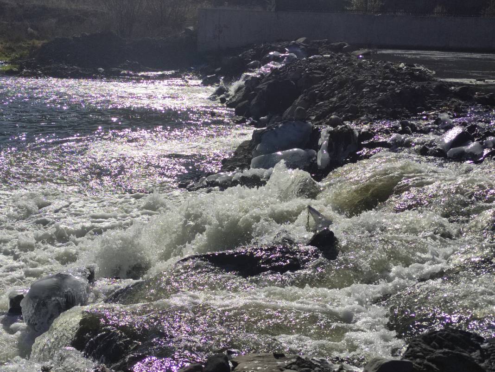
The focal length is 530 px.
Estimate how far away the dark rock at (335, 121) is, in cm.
1067.2
